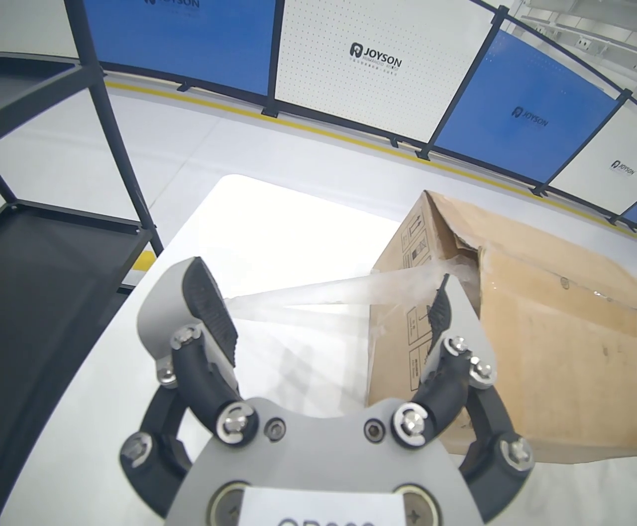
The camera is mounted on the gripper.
Operator: Does the spot at (x=534, y=114) lie beyond 4 m of the camera? (Y/N)
Robot: N
Operator: Where along the depth axis is the table at (x=278, y=219), counting from the camera (metres)? No need to be exact. Answer in a sentence.
Robot: In camera coordinates, the table at (x=278, y=219) has a depth of 0.4 m.
Operator: How far apart, point to point, are the spot at (x=378, y=92) and the table at (x=278, y=219) (metres)? No need to be exact. Answer in a sentence.
Robot: A string stretched from the spot at (x=378, y=92) to the table at (x=278, y=219) would measure 2.0 m.
Operator: Tell me the distance from the viewpoint to the spot at (x=378, y=92). Answer in metres. No need to be exact. Answer in a sentence.
Robot: The spot at (x=378, y=92) has a depth from the camera of 1.9 m.
Operator: Which object has the greater depth, the black rack at (x=60, y=239) or the tape strip at (x=308, y=299)? Answer in a sentence.
Robot: Seen from the camera, of the black rack at (x=60, y=239) and the tape strip at (x=308, y=299) the further one is the black rack.
Operator: Give me the range from the camera to the spot at (x=439, y=183). Answer in metres. No need to be exact. Answer in a sentence.
Robot: From the viewpoint of this photo, the spot at (x=439, y=183) is 1.9 m away.
Operator: Please give distance of the black rack at (x=60, y=239) from the tape strip at (x=308, y=299). Answer in metres. No need to be exact. Answer in a sentence.
Robot: The real-world distance between the black rack at (x=60, y=239) and the tape strip at (x=308, y=299) is approximately 0.7 m.
Operator: distance camera the spot at (x=503, y=189)
Answer in metres. No need to be exact. Answer in a sentence.
Robot: From where the picture was taken, the spot at (x=503, y=189) is about 2.2 m away.
